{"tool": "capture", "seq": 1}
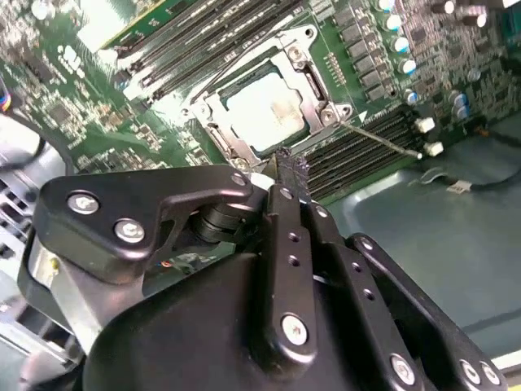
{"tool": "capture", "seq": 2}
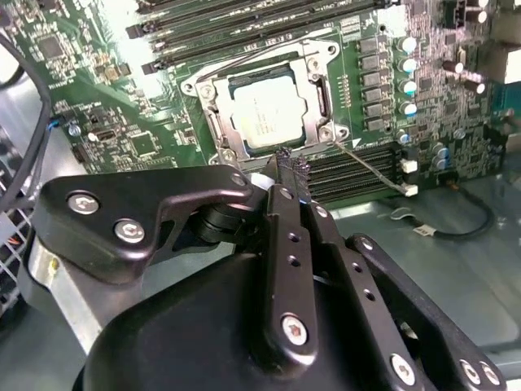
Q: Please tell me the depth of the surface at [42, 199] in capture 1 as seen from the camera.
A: about 6.8 cm
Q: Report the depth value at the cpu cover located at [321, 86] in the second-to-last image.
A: about 20.6 cm
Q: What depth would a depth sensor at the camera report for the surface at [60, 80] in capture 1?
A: about 20.9 cm
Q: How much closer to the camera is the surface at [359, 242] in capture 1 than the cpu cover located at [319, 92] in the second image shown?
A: 9.3 cm
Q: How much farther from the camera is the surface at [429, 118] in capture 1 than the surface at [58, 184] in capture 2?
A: 13.5 cm
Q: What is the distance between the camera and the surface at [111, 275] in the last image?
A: about 6.8 cm
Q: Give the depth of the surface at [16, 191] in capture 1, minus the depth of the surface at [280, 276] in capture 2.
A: 17.9 cm
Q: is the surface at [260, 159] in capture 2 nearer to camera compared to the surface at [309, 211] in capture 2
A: no
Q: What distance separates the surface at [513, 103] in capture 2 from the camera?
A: about 21.0 cm
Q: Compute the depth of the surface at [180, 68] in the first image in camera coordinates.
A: about 20.3 cm
